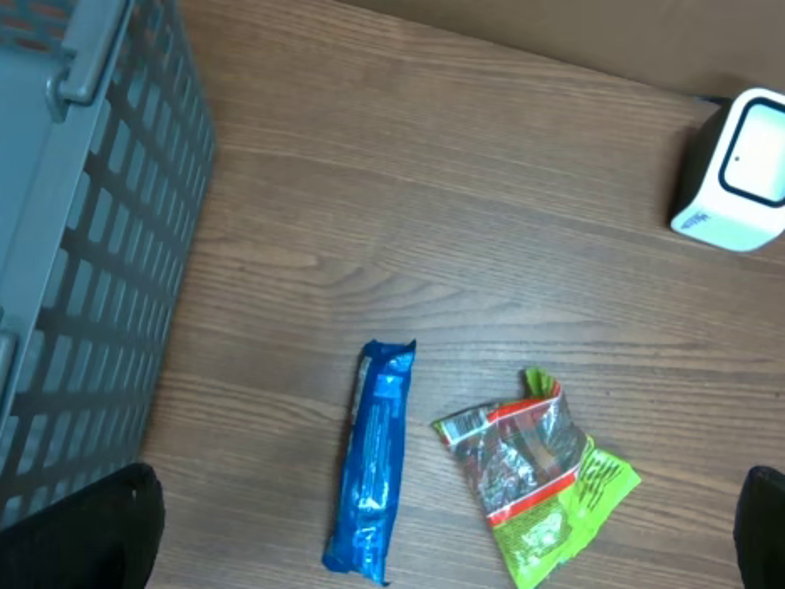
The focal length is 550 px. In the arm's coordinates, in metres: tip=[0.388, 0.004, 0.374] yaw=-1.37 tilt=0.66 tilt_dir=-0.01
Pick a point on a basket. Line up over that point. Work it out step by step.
Basket: at (57, 118)
Spot straight below the gripper: (368, 424)
Offset right in the image ≈ -0.130 m
Offset up in the image ≈ 0.121 m
Image right, in the arm's axes = (cos(yaw), sin(yaw)) = (cos(-1.37), sin(-1.37)) = (0.199, -0.980)
Image up, in the arm's axes = (-sin(yaw), cos(yaw)) = (0.980, 0.199)
Move = offset right × image right + offset up × image up = -0.130 × (0.199, -0.980) + 0.121 × (0.980, 0.199) = (0.093, 0.151) m
New position = tip + move = (0.388, 0.004) + (0.093, 0.151) = (0.481, 0.155) m
Length of the move = √(0.093² + 0.151²) = 0.177 m
Lined up before the move (within 0.02 m)? 0.177 ≥ 0.02, so no
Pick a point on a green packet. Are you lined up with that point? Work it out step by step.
Green packet: at (549, 484)
Spot straight below the gripper: (368, 424)
Offset right in the image ≈ 0.146 m
Offset up in the image ≈ -0.046 m
Image right, in the arm's axes = (cos(yaw), sin(yaw)) = (cos(-1.37), sin(-1.37)) = (0.199, -0.980)
Image up, in the arm's axes = (-sin(yaw), cos(yaw)) = (0.980, 0.199)
Move = offset right × image right + offset up × image up = 0.146 × (0.199, -0.980) + (-0.046) × (0.980, 0.199) = (-0.016, -0.152) m
New position = tip + move = (0.388, 0.004) + (-0.016, -0.152) = (0.372, -0.148) m
Length of the move = √((-0.016)² + (-0.152)²) = 0.153 m
Lined up (within 0.02 m)? 0.153 ≥ 0.02, so no
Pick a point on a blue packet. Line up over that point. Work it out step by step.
Blue packet: at (356, 552)
Spot straight below the gripper: (368, 424)
Offset right in the image ≈ -0.005 m
Offset up in the image ≈ -0.096 m
Image right, in the arm's axes = (cos(yaw), sin(yaw)) = (cos(-1.37), sin(-1.37)) = (0.199, -0.980)
Image up, in the arm's axes = (-sin(yaw), cos(yaw)) = (0.980, 0.199)
Move = offset right × image right + offset up × image up = -0.005 × (0.199, -0.980) + (-0.096) × (0.980, 0.199) = (-0.095, -0.014) m
New position = tip + move = (0.388, 0.004) + (-0.095, -0.014) = (0.293, -0.010) m
Length of the move = √((-0.095)² + (-0.014)²) = 0.096 m
Lined up before the move (within 0.02 m)? 0.096 ≥ 0.02, so no
